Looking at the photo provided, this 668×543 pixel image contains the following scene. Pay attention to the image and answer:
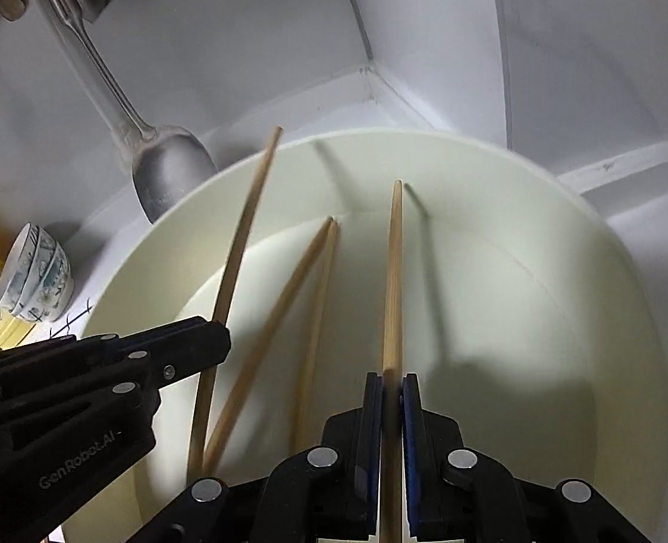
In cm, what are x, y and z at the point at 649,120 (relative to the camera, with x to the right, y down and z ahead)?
(18.6, -10.1, 14.8)

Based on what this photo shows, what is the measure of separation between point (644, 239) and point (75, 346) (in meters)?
0.312

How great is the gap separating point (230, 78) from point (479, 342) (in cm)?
35.1

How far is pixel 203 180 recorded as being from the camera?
319 mm

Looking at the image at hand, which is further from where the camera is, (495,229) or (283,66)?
(283,66)

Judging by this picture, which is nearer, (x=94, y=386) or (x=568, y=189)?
(x=94, y=386)

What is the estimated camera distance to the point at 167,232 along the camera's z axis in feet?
0.720

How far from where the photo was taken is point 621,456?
0.277 feet

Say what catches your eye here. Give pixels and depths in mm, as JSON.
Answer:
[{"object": "large cream basin", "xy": [596, 278], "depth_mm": 114}, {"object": "chopstick", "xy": [244, 231], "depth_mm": 173}, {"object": "metal spatula", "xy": [172, 177], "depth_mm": 312}]

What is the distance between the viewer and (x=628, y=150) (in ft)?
0.540

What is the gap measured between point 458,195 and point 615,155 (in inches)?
4.34

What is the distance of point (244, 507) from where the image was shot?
0.205 feet

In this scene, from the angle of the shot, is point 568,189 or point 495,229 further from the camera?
point 495,229

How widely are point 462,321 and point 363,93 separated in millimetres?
303

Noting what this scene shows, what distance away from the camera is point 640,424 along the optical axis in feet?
0.258

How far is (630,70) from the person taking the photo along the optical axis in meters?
0.123

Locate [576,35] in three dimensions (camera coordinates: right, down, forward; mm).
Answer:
(101, -110, 111)

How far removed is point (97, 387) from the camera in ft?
0.291
